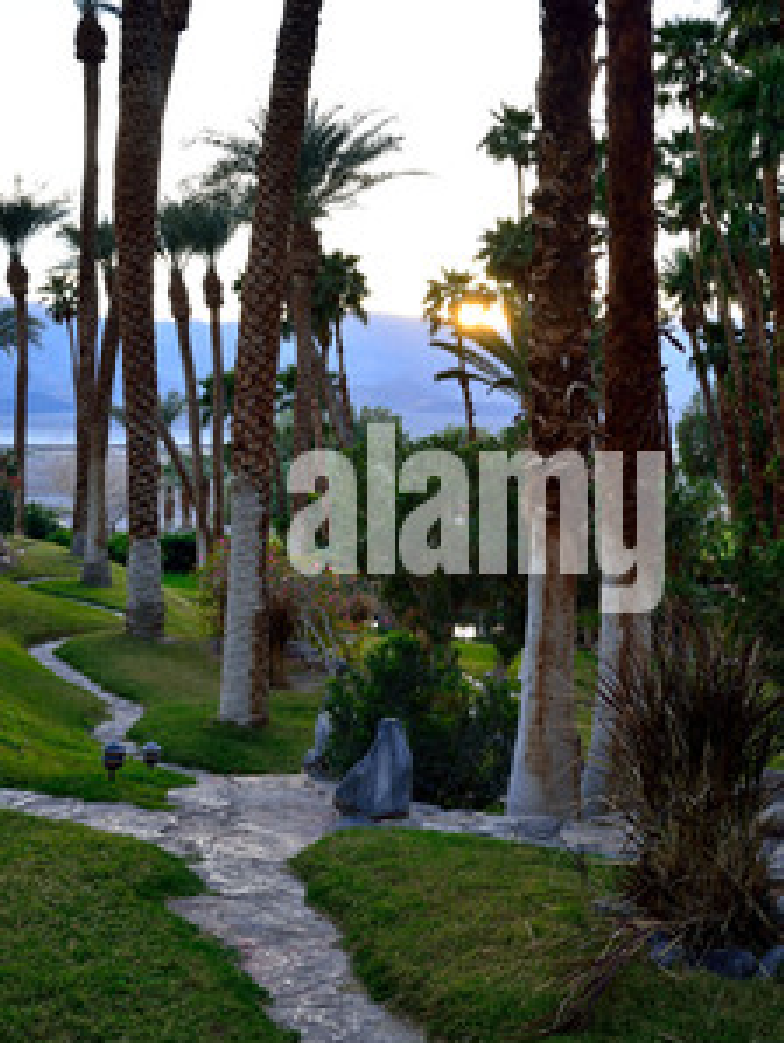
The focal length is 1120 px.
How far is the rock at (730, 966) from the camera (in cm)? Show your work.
Edges: (702, 960), (759, 967)
Physical size ≈ 31.4 cm
Size in the image = √((759 − 702)² + (967 − 960)²) = 57 px
Distance from the camera = focal length × physical size / size in the image = 1120 × 31.4 / 57 = 617.0 cm
